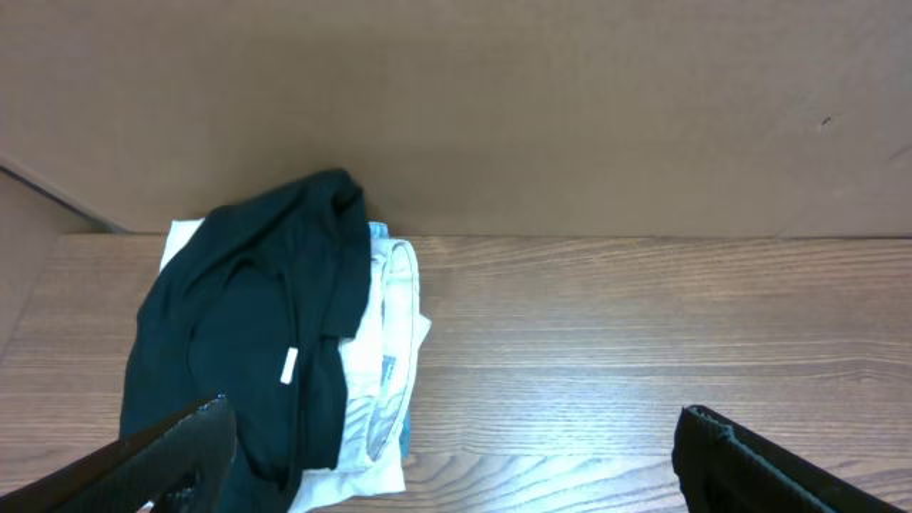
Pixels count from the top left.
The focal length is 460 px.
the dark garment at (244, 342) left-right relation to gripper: Left.
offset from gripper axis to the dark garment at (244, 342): 6.8 inches left, 6.1 inches down.
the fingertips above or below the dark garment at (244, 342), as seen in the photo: Below.
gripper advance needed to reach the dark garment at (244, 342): 9.2 inches.
